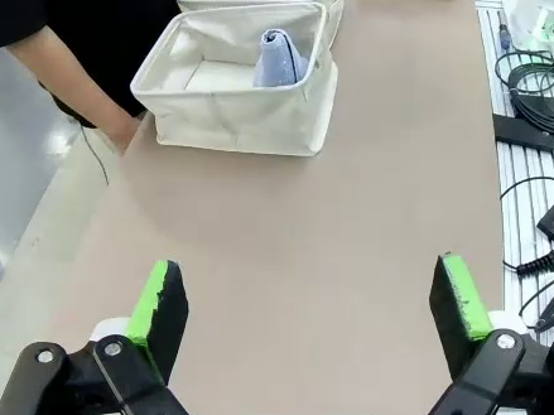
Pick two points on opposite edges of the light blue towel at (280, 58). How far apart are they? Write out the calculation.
Actual size: about 7.3 cm
Opposite edges: (280, 30), (280, 85)
Apparent size = 85 - 30 = 55 px
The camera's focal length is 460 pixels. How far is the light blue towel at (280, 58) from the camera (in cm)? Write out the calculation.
Depth = focal length * actual size / apparent size = 460 * 7.3 / 55 = 61.1 cm
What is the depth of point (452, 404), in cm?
8.2
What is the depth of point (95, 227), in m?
0.646
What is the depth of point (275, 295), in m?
0.554
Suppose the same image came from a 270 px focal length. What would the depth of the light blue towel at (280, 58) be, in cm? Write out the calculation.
Depth = focal length * actual size / apparent size = 270 * 7.3 / 55 = 35.8 cm
